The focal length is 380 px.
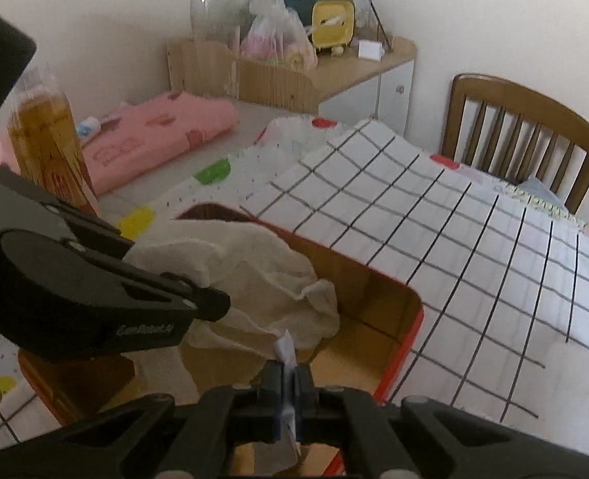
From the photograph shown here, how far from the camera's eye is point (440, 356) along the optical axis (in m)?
0.25

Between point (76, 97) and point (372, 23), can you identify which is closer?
point (76, 97)

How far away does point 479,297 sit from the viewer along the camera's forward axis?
0.30m

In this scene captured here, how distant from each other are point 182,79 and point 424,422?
2.490 feet

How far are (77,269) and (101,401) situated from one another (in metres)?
0.15

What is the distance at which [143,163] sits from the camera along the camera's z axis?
447 mm

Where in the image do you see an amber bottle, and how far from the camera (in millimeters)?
(46, 137), 280 millimeters

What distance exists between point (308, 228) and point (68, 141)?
24.3 cm

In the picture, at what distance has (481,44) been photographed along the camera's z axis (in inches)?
34.28

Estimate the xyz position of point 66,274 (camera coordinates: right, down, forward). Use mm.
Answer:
(-67, 9, 99)

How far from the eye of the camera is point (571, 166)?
31.01 inches

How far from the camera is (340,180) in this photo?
0.42m

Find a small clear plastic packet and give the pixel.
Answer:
[287,350]

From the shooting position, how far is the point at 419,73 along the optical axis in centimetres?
102.2

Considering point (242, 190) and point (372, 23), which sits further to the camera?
point (372, 23)

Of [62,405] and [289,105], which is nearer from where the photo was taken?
[62,405]

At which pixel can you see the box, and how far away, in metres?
(415, 322), 0.201 metres

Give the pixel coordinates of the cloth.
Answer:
[246,281]

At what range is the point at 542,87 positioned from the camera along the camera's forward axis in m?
0.83

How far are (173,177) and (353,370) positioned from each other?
31.0 centimetres

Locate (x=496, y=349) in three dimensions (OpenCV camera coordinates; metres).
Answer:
(0.157, 0.081, 0.256)
